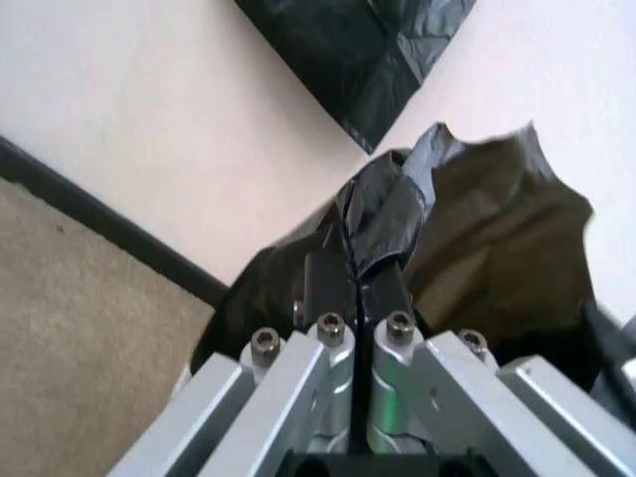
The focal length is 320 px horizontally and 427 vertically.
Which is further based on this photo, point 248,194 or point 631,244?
point 631,244

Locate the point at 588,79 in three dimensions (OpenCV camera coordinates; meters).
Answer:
(0.433, -0.192, 0.502)

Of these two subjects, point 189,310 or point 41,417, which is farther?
point 189,310

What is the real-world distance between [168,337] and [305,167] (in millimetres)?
321

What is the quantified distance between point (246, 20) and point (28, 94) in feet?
1.033

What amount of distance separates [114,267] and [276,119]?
1.098 feet

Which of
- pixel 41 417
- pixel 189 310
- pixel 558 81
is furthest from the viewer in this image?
pixel 189 310

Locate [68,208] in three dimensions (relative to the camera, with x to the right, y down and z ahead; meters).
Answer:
(-0.406, -0.039, 0.519)

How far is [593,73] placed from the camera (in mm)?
498

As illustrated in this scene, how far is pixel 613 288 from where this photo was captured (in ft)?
2.415

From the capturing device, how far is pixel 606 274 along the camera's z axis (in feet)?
2.333

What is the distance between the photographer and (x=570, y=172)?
580 mm

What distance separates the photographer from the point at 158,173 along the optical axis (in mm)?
513

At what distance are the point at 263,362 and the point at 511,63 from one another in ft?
1.801

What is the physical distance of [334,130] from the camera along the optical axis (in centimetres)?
50.8

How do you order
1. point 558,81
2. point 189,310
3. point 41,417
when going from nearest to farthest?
point 41,417 < point 558,81 < point 189,310

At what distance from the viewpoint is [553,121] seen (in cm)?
53.0

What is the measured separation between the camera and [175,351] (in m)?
0.545

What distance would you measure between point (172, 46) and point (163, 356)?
358 millimetres

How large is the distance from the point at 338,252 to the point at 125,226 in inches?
21.30

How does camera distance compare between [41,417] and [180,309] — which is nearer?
[41,417]

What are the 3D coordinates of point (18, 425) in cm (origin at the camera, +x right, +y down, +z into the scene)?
(-33.7, 15.8, 36.0)

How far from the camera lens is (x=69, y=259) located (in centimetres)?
49.3
